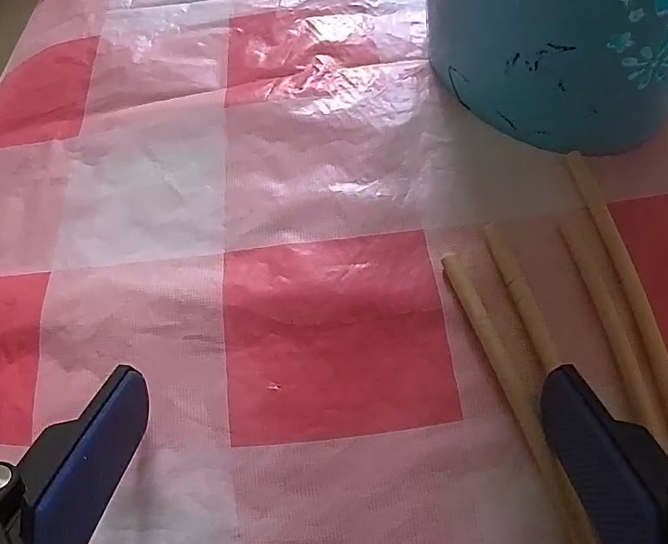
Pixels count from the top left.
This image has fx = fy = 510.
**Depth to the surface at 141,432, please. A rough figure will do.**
114 millimetres

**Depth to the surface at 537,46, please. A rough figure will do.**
120 millimetres

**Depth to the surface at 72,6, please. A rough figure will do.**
204 millimetres

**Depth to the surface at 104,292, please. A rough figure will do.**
139 millimetres

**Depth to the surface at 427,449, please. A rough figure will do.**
117 millimetres

